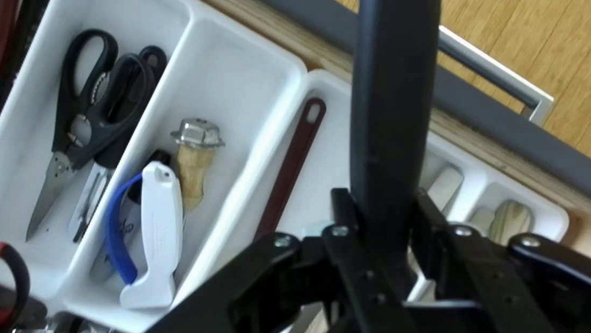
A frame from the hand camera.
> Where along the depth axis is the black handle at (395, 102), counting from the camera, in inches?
approximately 5.2 inches
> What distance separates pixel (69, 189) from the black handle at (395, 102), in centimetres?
approximately 32.4 centimetres
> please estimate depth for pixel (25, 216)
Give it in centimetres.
approximately 35.6 centimetres
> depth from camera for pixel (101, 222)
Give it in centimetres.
approximately 33.8 centimetres
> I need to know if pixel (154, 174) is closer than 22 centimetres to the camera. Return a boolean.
false
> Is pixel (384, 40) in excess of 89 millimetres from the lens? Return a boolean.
true
